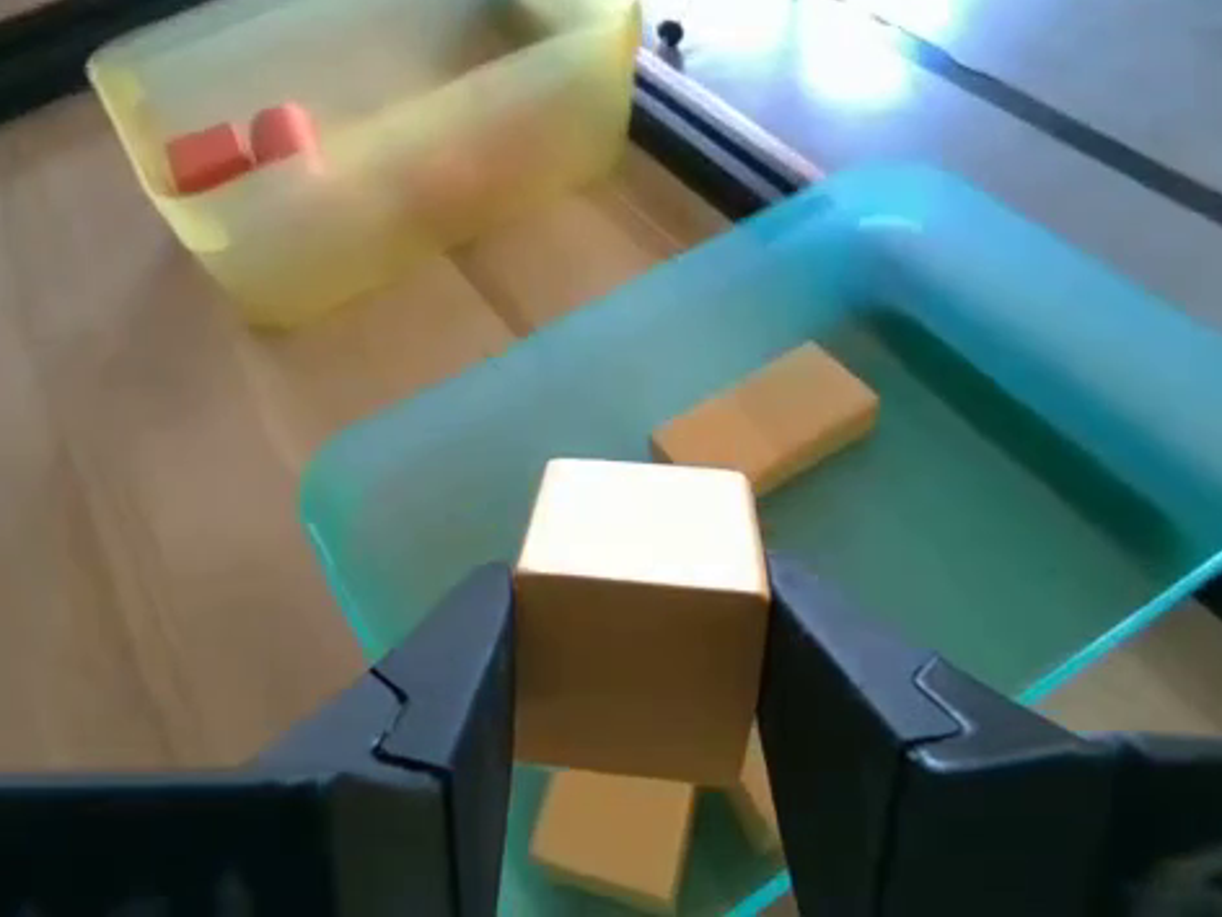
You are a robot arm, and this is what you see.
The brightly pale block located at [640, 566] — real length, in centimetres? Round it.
Approximately 4 centimetres.
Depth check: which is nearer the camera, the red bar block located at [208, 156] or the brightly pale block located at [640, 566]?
That would be the brightly pale block.
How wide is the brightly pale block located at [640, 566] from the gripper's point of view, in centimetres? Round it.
Around 3 centimetres, I'd say.
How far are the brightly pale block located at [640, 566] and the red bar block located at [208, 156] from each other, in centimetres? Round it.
Best guess: 31 centimetres.
